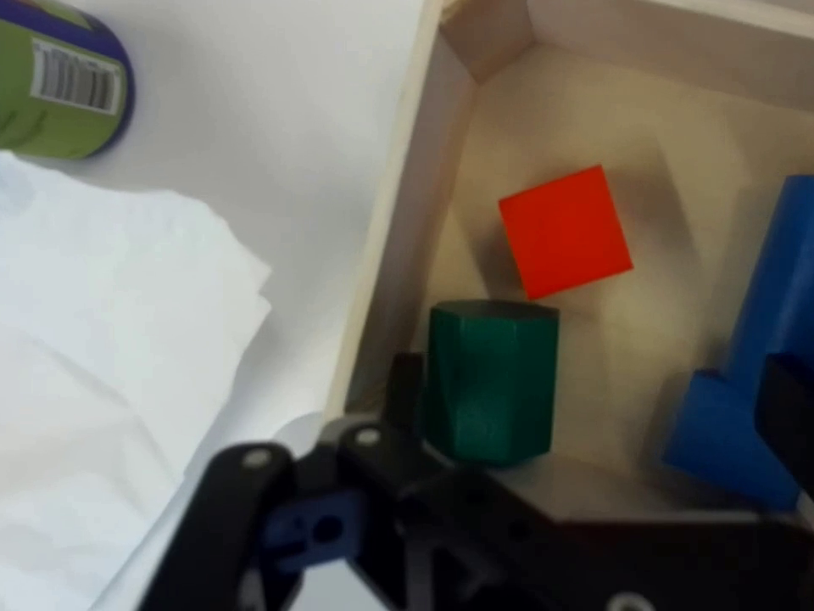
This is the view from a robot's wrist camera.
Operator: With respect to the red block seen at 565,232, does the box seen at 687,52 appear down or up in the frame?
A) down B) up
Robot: B
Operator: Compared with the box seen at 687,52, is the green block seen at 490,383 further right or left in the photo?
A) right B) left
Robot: B
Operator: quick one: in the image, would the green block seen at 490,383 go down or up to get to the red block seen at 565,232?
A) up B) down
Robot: A
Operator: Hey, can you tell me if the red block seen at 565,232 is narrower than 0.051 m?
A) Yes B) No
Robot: A
